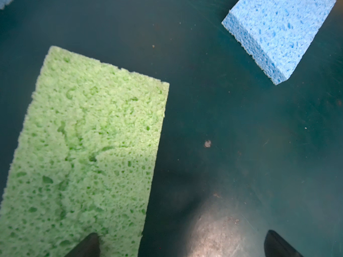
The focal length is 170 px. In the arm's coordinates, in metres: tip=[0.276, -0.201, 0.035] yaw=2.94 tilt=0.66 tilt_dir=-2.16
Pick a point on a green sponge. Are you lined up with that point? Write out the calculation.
Green sponge: pixel (81, 158)
Going straight down, the gripper lands at: (169, 222)
Error right in the image ≈ -0.052 m
Error up in the image ≈ 0.041 m
Image right, in the arm's axes = (cos(yaw), sin(yaw)) = (cos(2.94), sin(2.94)) = (-0.980, 0.200)
Image up, in the arm's axes = (-sin(yaw), cos(yaw)) = (-0.200, -0.980)
Move = error right × image right + error up × image up = -0.052 × (-0.980, 0.200) + 0.041 × (-0.200, -0.980) = (0.043, -0.051) m
Target = tip + move = (0.276, -0.201) + (0.043, -0.051) = (0.319, -0.252) m
Length of the move = √(0.043² + (-0.051)²) = 0.067 m
Lined up (within 0.02 m)? 0.067 ≥ 0.02, so no
